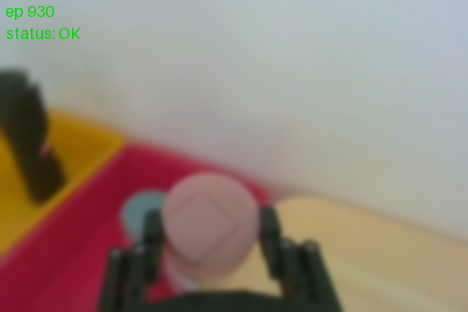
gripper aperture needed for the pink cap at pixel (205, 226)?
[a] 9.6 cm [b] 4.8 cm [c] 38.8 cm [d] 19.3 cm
[b] 4.8 cm

